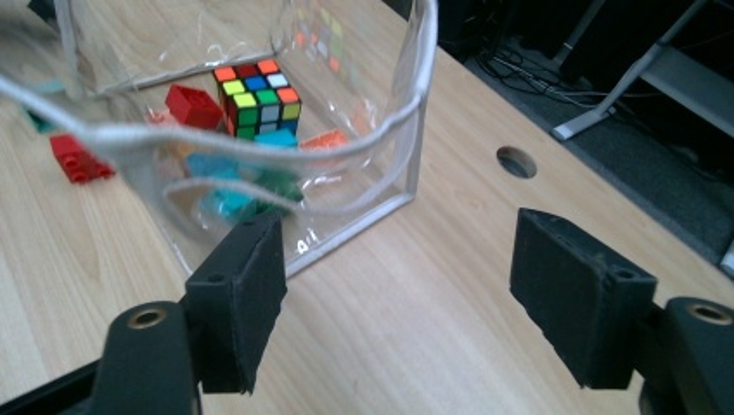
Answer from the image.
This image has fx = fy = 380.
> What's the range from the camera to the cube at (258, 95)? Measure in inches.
11.9 inches
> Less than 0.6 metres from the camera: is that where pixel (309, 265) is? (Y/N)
Y
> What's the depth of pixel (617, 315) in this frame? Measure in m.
0.065 metres
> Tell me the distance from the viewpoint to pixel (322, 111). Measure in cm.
39.6 centimetres
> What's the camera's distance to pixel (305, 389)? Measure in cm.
23.8 centimetres
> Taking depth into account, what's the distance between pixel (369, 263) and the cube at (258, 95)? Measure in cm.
16.2 centimetres
